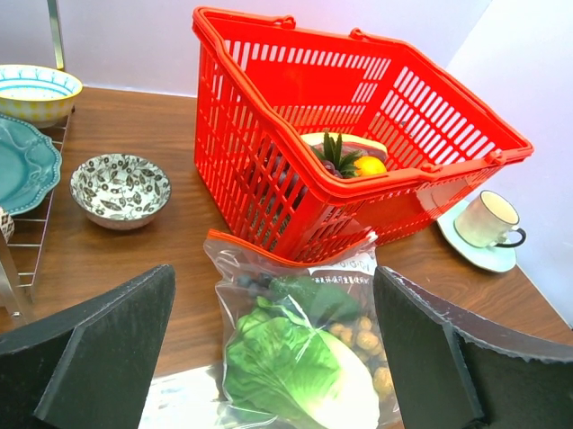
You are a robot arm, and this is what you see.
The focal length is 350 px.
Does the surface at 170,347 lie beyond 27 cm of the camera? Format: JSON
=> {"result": true}
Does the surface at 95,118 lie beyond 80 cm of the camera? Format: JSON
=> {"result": false}
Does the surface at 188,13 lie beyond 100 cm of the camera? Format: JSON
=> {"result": false}
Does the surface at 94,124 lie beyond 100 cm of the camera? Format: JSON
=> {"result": false}
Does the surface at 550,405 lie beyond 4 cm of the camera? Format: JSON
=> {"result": true}
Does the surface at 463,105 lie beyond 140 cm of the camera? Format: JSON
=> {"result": false}
